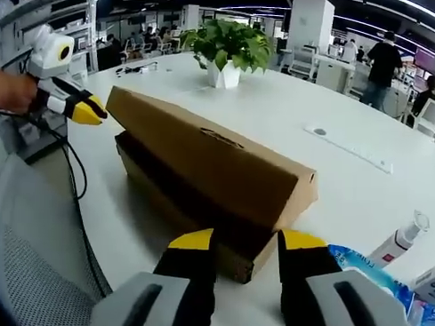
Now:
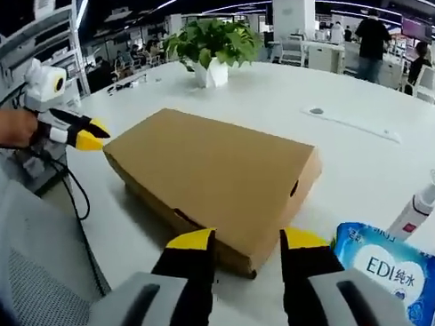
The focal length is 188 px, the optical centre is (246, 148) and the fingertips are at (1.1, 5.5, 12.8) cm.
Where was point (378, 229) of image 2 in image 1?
[360, 255]
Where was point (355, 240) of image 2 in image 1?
[339, 261]
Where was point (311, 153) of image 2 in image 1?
[311, 176]
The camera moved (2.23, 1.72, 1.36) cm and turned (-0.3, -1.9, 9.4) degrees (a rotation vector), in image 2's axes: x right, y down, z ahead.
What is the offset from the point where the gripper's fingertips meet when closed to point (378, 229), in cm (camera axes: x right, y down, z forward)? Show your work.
Match in image 1: (360, 255)
Lens distortion: too large to triangulate
Estimated depth ≈ 15.9 cm
Right of the camera ≈ 15.0 cm
Down from the camera ≈ 9.2 cm
Offset = (right, down, depth) − fingertips = (15.0, 9.2, 15.9) − (1.1, 5.5, 12.8) = (13.9, 3.7, 3.1) cm
Between the fingers? no
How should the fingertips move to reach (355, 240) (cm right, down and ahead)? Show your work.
Match in image 1: (339, 261)
Lens distortion: too large to triangulate
Estimated depth ≈ 16.1 cm
Right of the camera ≈ 11.9 cm
Down from the camera ≈ 10.0 cm
Offset = (right, down, depth) − fingertips = (11.9, 10.0, 16.1) − (1.1, 5.5, 12.8) = (10.8, 4.5, 3.3) cm
Between the fingers? no
